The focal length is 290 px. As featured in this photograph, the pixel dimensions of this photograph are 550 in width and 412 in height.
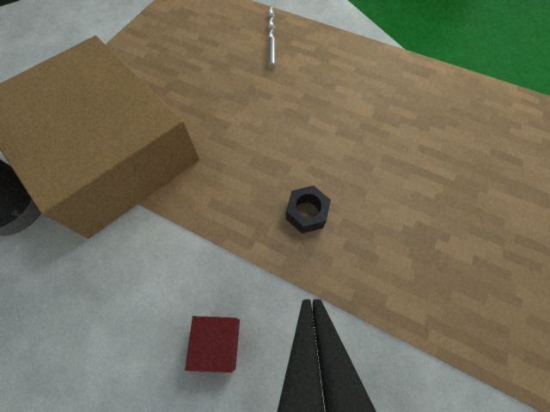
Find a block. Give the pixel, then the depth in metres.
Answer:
(212, 344), 0.184 metres

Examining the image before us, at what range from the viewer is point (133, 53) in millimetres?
326

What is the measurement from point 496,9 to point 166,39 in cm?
205.1

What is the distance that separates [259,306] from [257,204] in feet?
0.272

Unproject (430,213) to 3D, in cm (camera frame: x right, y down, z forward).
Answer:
(13.1, 0.6, 24.5)

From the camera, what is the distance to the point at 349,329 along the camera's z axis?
0.686 feet

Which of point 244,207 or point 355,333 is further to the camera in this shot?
point 244,207

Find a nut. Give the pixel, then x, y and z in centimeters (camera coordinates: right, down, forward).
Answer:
(313, 199), at (3.2, -0.5, 24.0)

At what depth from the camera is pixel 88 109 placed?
223 mm

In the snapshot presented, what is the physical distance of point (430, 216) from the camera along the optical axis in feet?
0.800

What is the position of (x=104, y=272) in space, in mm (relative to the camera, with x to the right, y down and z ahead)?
(-132, 52, 226)

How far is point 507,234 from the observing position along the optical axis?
0.237 meters

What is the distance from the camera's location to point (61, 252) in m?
0.233

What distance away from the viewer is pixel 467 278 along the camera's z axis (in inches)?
8.77

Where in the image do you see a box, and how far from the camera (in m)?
(89, 136), 0.213 m

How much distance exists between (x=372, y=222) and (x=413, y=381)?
0.115 metres

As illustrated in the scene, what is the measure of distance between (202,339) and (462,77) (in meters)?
0.353

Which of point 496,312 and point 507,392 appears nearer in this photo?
point 507,392

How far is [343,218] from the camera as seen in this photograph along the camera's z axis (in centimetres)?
24.3

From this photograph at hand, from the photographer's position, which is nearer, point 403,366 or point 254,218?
point 403,366
